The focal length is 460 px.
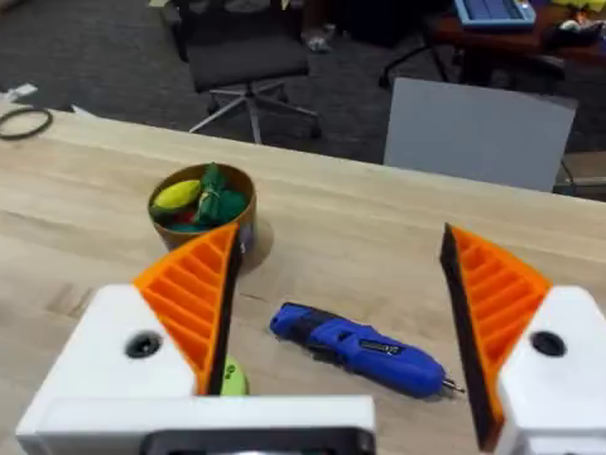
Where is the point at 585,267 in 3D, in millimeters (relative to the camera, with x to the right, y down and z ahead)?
(439, 62, 689)

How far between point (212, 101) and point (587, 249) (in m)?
2.398

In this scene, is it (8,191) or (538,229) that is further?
(8,191)

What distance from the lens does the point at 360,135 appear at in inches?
96.61

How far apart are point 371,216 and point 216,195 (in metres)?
0.283

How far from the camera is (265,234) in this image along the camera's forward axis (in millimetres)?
788

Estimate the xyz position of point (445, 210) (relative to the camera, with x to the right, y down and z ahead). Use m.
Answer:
(0.251, -0.030, 0.801)

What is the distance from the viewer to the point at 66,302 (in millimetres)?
718

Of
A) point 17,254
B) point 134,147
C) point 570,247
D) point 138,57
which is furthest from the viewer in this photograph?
point 138,57

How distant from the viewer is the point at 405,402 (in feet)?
1.789

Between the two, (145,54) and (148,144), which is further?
(145,54)

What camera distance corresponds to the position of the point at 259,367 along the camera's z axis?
61.6cm

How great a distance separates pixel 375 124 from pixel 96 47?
2.185 metres

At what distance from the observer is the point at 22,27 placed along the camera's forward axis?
3.695 meters

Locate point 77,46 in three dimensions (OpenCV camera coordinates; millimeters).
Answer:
(-1613, -1306, 3420)

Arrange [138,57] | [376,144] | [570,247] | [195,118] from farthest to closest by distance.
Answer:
1. [138,57]
2. [195,118]
3. [376,144]
4. [570,247]

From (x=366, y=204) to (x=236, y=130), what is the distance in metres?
1.841

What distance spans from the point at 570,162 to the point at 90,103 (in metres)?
2.657

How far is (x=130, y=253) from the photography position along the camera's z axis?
2.570 ft

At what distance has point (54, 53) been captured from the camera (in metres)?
3.348

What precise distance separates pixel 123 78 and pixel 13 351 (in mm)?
2731

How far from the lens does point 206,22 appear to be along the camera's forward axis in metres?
2.297

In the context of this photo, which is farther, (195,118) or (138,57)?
(138,57)
